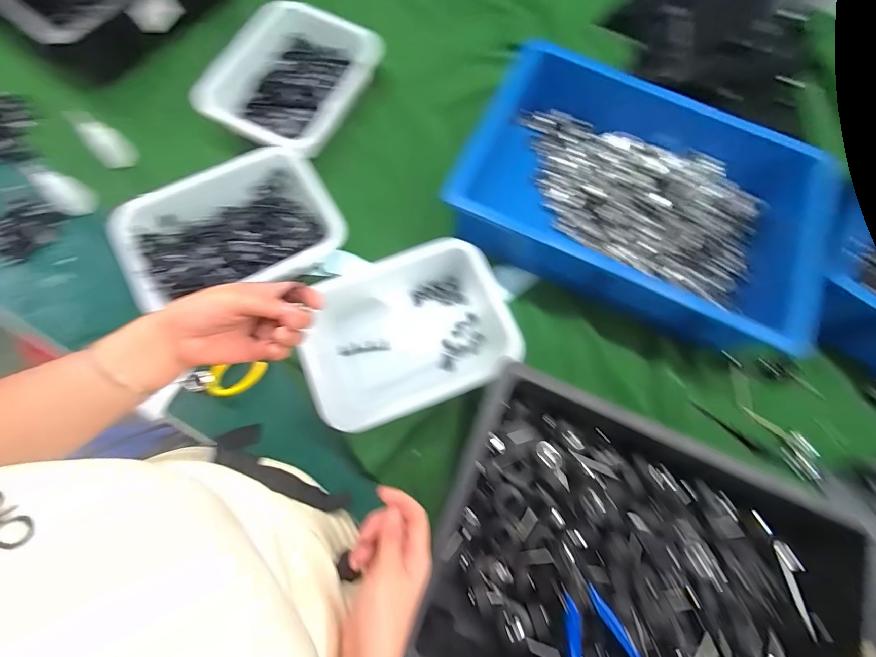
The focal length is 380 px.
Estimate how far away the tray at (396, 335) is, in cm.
49.8
